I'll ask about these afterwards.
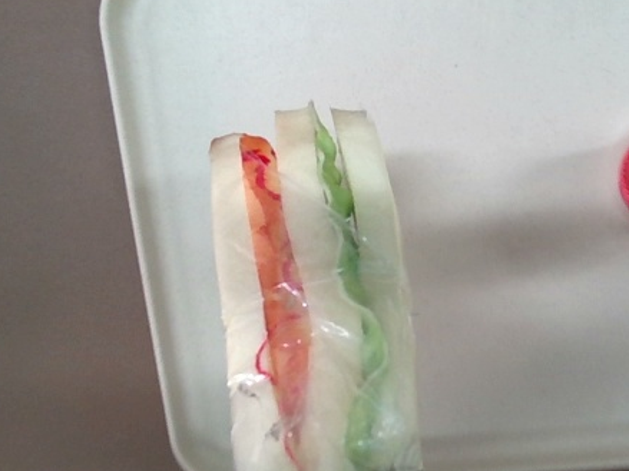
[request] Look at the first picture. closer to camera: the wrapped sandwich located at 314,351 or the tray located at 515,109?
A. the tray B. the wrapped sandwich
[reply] B.
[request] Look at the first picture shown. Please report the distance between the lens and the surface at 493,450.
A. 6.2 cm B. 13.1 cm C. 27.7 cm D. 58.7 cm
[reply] C.
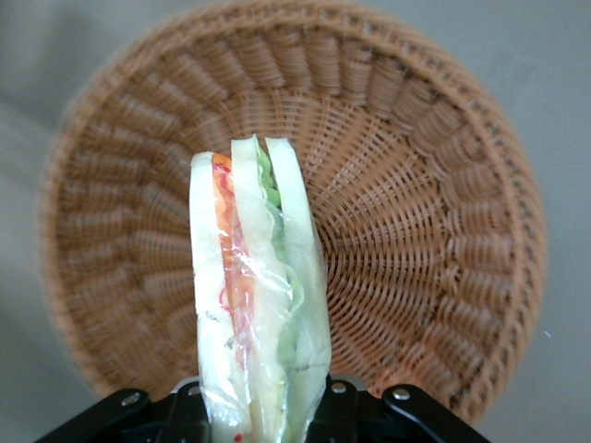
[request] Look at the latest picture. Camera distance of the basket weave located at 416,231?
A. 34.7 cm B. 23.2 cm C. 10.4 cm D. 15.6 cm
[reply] B.
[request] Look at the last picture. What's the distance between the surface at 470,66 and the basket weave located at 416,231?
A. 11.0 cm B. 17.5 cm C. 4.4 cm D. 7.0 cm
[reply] A.
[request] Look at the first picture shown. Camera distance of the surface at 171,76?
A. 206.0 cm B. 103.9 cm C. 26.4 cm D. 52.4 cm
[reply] C.
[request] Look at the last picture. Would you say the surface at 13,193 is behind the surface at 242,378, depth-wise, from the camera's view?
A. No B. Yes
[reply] B.
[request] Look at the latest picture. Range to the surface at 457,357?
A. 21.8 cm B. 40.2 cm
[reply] A.
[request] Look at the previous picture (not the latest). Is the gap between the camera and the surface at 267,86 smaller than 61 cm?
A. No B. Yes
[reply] B.
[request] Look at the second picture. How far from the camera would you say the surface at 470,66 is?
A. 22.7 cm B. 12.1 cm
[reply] A.
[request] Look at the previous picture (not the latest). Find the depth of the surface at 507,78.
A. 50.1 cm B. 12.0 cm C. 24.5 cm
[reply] C.
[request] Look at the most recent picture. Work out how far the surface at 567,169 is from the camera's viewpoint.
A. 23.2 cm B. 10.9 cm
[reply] A.
